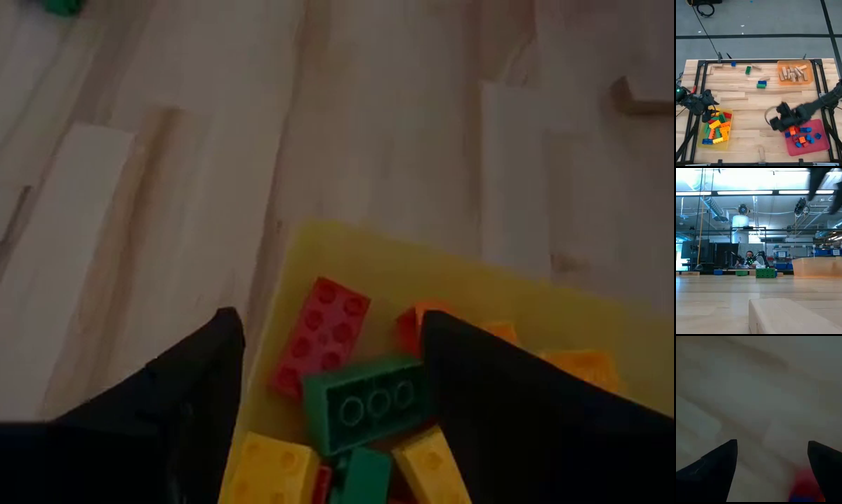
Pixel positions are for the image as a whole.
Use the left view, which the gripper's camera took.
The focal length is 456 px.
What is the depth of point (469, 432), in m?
0.084
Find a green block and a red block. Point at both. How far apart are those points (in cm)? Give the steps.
Green block: pixel (365, 403), depth ≈ 20.9 cm
Red block: pixel (320, 330), depth ≈ 23.3 cm
Offset in the image plane ≈ 3.6 cm
Depth offset = 23.3 - 20.9 = 2.4 cm
Distance = sqrt(offset in the image plane^2 + depth offset^2) = sqrt(3.6^2 + 2.4^2) = 4.3 cm
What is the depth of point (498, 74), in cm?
34.5
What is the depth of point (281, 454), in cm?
19.5
